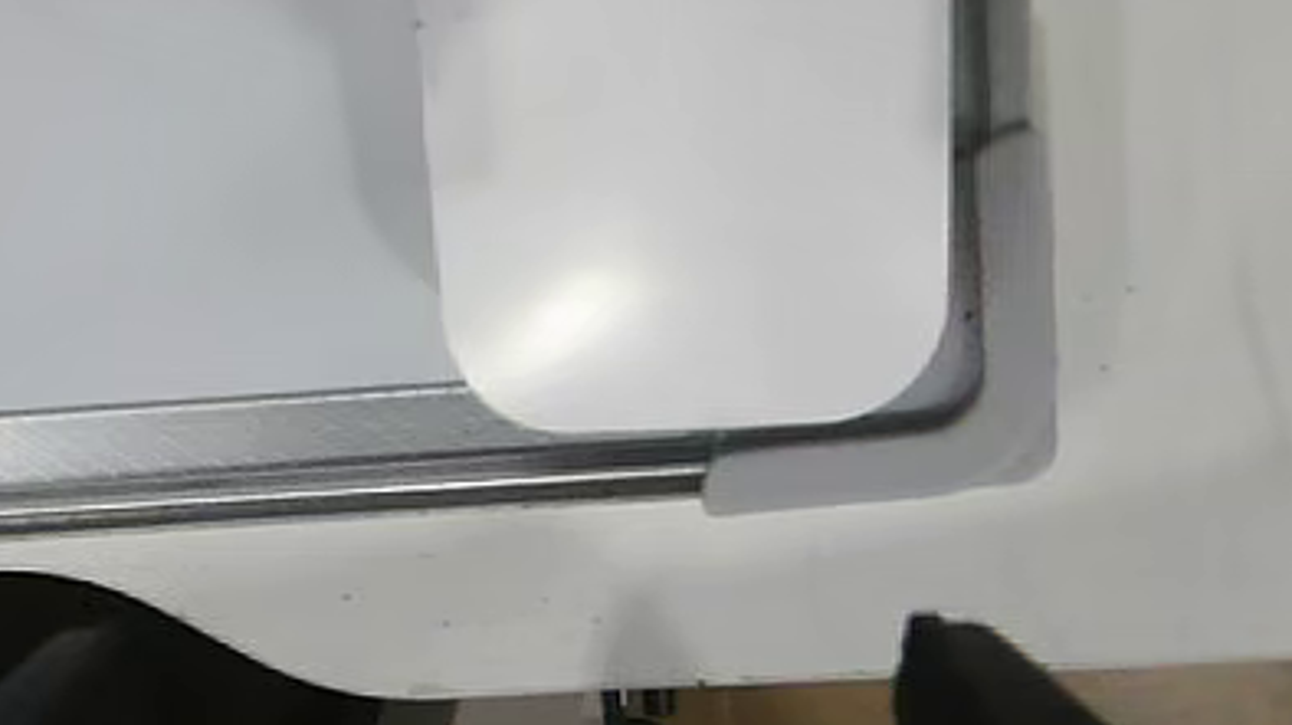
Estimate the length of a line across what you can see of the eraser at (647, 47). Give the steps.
Real size ≈ 6.0 cm
Edge pixels: (421, 50), (949, 44)
Apparent size = √((949 - 421)² + (50 - 44)²) = 528 px
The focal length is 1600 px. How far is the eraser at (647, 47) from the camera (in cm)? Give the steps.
Depth = focal length · real size / apparent size = 1600 · 6.0 / 528 = 18.2 cm
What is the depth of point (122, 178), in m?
0.225
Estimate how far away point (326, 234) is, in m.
0.225
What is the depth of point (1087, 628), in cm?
23.9
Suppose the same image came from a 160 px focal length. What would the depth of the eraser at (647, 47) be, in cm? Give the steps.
Depth = focal length · real size / apparent size = 160 · 6.0 / 528 = 1.8 cm
